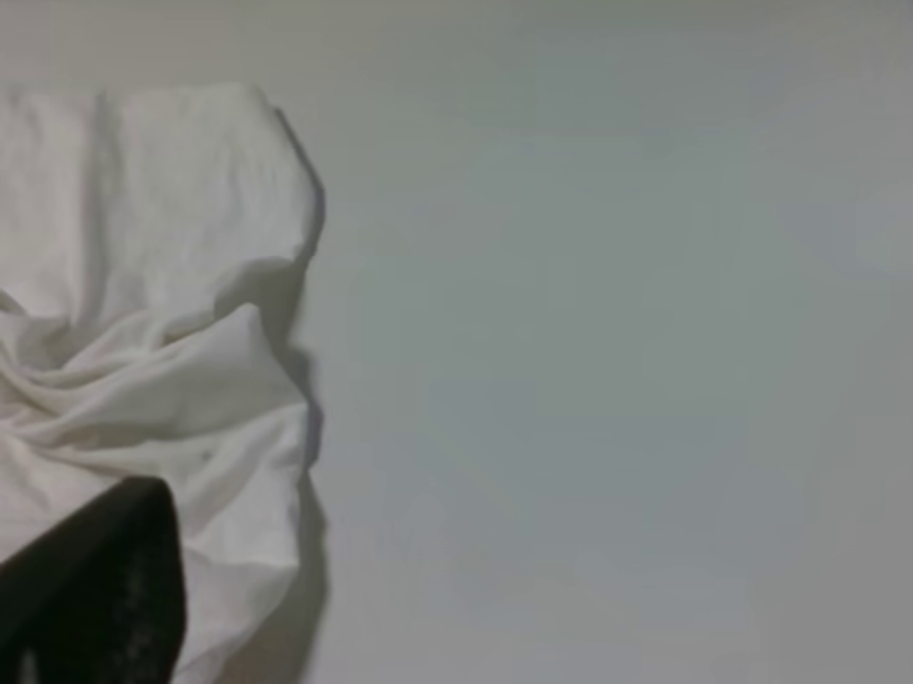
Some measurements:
<question>Operator question: is the shirt near x=153, y=301 to the gripper's left in this view?</question>
<answer>yep</answer>
<question>Please estimate how far the shirt near x=153, y=301 lies ahead of the gripper tips along its pointing axis. In inches, please. Leave out the unit.</question>
<answer>12</answer>
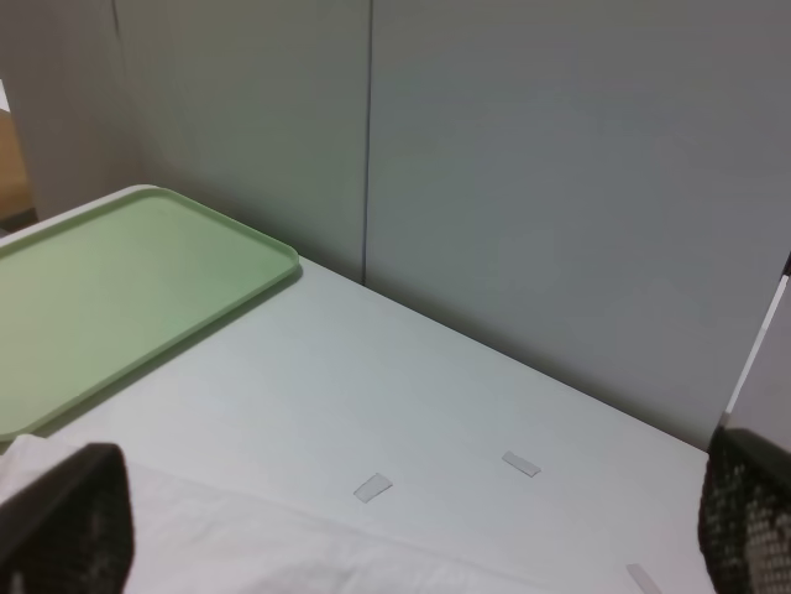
<question>Operator question: is the shirt near x=224, y=545 to the gripper's left in this view?</question>
<answer>yep</answer>
<question>Please estimate how far the shirt near x=224, y=545 lies ahead of the gripper tips along its pointing axis. In inches, please. Leave out the unit.</question>
<answer>12</answer>
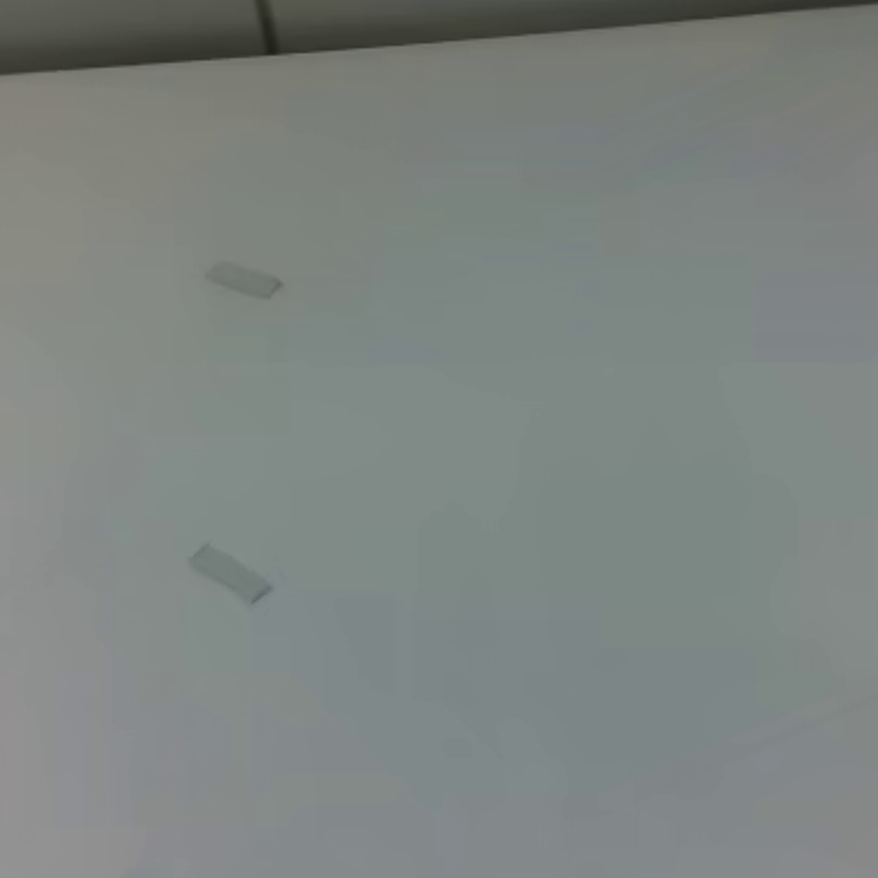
<question>Operator question: is the little white tape strips to the gripper's left in this view?</question>
<answer>yep</answer>
<question>Please estimate how far the little white tape strips lies ahead of the gripper tips along its pointing axis. In inches, please. Leave out the unit.</question>
<answer>12</answer>
